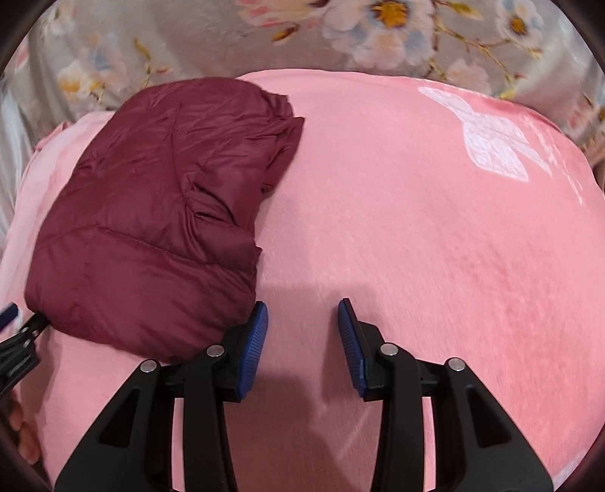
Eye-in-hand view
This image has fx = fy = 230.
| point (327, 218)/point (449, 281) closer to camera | point (449, 281) |
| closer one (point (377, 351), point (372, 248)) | point (377, 351) |
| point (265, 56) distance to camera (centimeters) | 31.2 |
